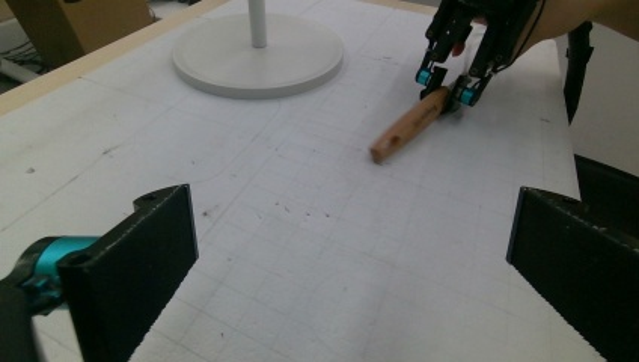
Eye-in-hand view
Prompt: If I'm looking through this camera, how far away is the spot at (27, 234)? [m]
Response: 0.218 meters

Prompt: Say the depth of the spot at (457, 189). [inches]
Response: 10.7 inches

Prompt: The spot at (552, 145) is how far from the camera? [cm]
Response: 32.3 centimeters

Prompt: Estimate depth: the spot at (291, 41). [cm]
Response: 42.6 centimeters

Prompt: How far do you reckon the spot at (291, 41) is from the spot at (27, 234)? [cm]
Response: 34.1 centimeters

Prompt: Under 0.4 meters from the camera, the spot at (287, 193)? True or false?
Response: true

